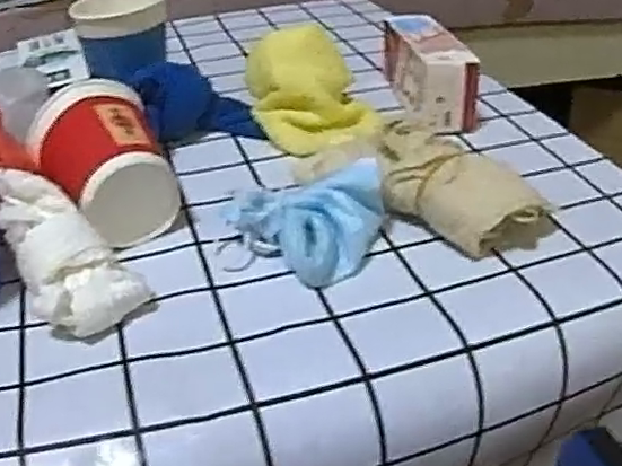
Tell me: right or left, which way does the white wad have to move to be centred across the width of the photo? right
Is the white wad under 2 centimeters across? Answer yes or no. no
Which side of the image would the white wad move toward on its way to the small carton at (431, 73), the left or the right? right
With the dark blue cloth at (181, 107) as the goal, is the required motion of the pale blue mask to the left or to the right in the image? left
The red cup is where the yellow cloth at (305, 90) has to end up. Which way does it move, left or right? left
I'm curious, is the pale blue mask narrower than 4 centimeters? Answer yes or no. no
